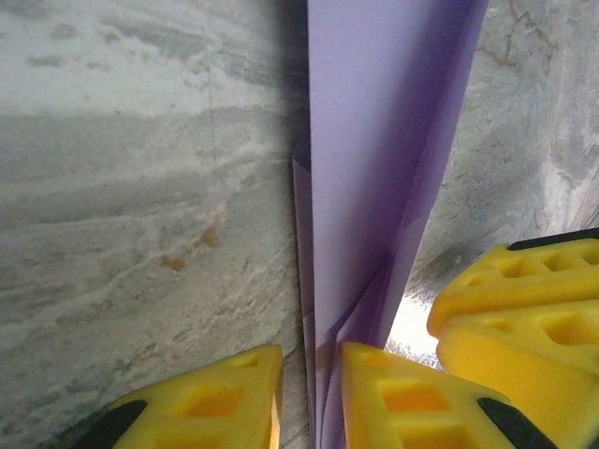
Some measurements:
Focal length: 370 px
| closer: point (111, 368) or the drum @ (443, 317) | not in view |
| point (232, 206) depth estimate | 6.9 centimeters |
